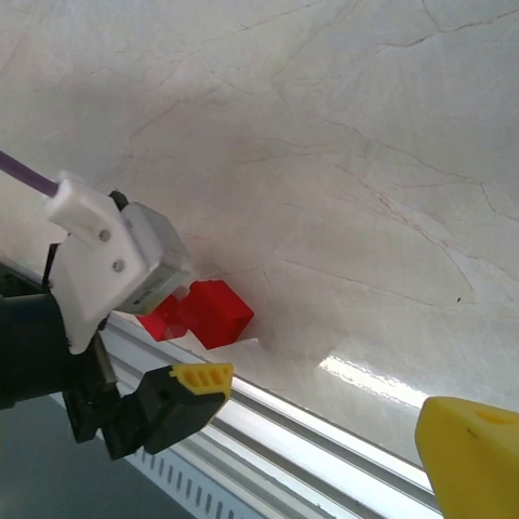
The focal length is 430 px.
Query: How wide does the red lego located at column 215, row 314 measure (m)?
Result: 0.049 m
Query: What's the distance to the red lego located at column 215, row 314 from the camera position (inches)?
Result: 11.6 in
